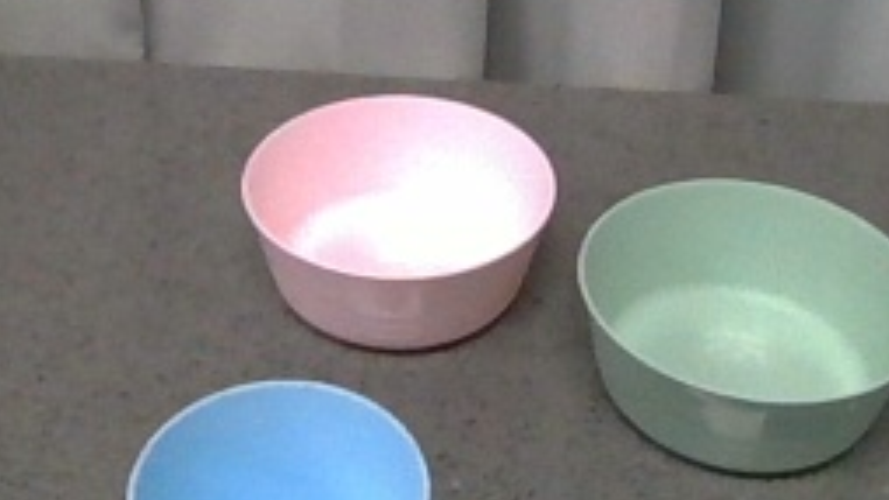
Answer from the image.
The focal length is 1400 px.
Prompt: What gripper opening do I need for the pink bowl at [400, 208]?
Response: It's about 112 mm across.

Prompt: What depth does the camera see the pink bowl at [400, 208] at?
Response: Roughly 587 mm from the viewpoint.

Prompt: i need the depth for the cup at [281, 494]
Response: 401 mm from the camera.

